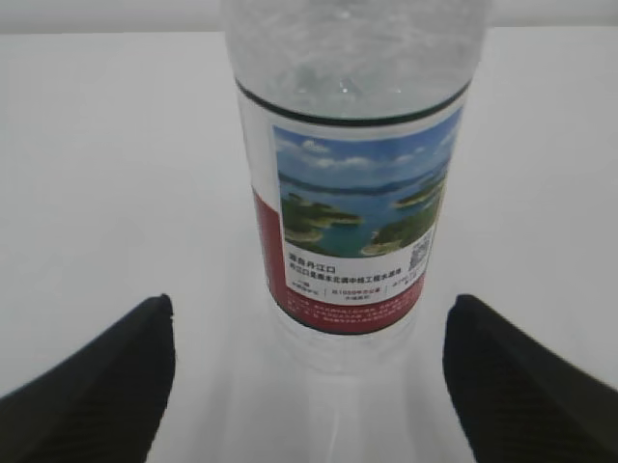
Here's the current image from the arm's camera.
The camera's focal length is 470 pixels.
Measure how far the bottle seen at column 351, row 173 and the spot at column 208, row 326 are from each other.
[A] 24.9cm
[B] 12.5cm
[B] 12.5cm
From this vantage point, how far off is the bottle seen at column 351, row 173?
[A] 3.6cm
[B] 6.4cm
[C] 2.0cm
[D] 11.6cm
[D] 11.6cm
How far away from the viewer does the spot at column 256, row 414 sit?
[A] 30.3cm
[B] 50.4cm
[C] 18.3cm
[C] 18.3cm
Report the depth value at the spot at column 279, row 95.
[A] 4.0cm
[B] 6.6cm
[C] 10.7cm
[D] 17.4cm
[C] 10.7cm
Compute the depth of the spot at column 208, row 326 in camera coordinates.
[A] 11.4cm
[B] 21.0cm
[B] 21.0cm
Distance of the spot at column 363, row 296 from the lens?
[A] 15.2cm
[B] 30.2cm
[A] 15.2cm
